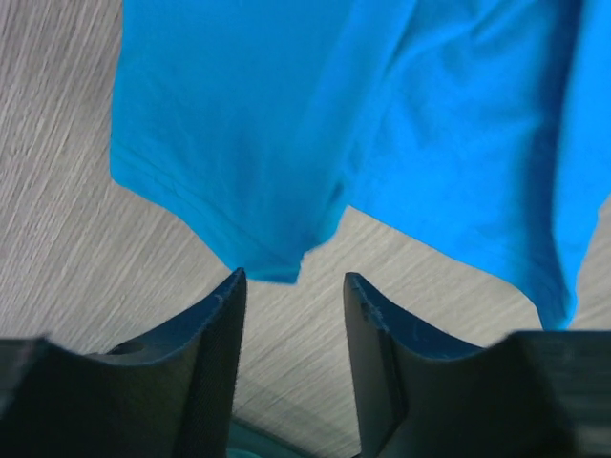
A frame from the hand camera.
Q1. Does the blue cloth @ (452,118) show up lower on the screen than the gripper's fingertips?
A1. No.

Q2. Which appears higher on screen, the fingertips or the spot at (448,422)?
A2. The fingertips.

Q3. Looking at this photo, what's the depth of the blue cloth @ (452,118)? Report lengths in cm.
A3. 16.9 cm.

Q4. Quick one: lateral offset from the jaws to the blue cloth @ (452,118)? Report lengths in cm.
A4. Right by 7.0 cm.

